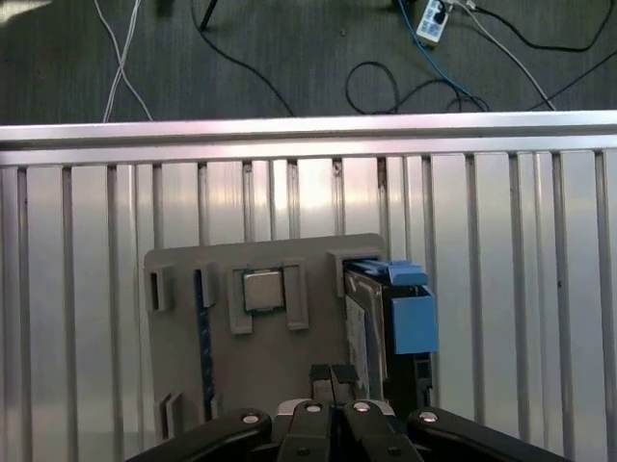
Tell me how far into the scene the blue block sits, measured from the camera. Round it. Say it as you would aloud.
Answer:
Eighteen centimetres.
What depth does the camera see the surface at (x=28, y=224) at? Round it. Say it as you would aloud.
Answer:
Thirty-four centimetres.
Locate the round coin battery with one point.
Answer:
No round coin battery in this image.
